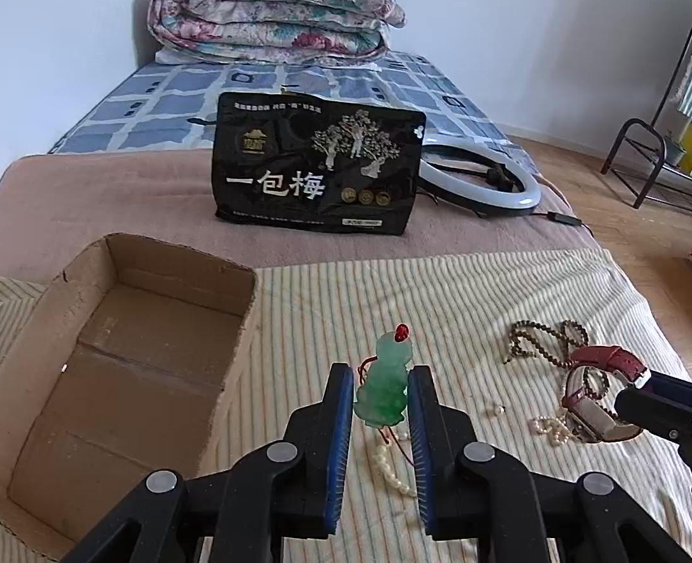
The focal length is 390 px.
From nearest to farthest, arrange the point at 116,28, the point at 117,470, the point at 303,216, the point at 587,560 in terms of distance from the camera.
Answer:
1. the point at 587,560
2. the point at 117,470
3. the point at 303,216
4. the point at 116,28

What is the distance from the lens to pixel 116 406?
264 millimetres

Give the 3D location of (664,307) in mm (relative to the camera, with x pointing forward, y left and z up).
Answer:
(1000, -1065, -94)

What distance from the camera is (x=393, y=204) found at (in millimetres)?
447

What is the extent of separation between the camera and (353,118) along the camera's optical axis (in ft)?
1.317

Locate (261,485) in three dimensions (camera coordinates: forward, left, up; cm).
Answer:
(6.5, 1.6, -3.8)

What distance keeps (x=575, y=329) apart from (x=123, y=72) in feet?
3.850

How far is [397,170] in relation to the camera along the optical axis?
432 millimetres

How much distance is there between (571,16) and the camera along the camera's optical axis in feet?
4.300

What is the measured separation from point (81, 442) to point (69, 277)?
0.137m

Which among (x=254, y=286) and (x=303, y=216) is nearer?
(x=254, y=286)

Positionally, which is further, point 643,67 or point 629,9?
point 643,67

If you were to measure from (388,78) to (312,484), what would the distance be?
3.982 feet

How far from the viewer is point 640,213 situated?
1468mm

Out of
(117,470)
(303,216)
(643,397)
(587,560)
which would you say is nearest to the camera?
(587,560)

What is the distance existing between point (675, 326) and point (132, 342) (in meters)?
1.404

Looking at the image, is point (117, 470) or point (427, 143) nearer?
point (117, 470)

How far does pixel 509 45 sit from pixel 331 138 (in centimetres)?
156.5

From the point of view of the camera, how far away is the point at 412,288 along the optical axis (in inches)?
16.23

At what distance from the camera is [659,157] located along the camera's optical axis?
131.8 cm

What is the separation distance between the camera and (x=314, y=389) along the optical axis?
31.3 cm

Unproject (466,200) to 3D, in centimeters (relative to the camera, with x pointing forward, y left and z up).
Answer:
(52.5, -16.8, 11.4)

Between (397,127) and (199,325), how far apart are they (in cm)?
29.3
